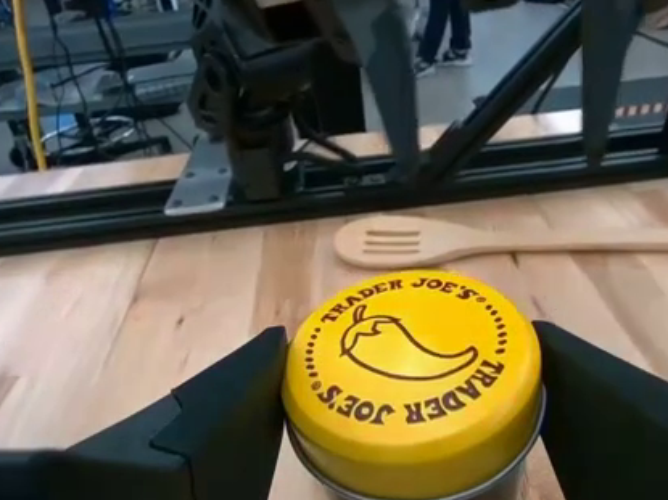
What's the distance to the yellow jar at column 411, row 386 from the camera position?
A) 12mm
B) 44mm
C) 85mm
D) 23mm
C) 85mm
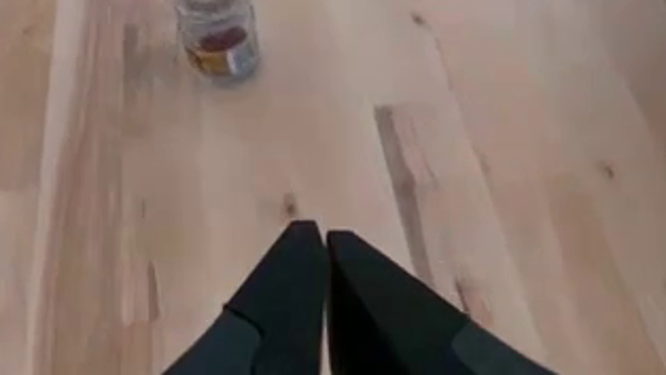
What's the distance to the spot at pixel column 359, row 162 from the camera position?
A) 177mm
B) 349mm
B) 349mm
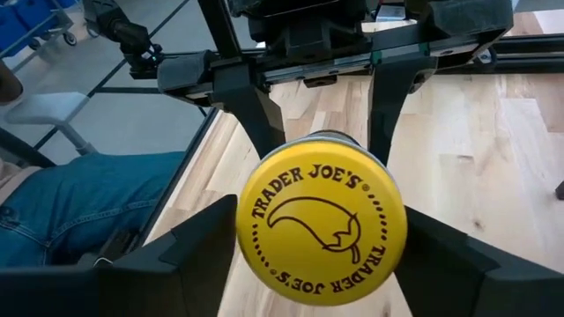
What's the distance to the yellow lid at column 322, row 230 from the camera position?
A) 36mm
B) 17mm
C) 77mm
C) 77mm
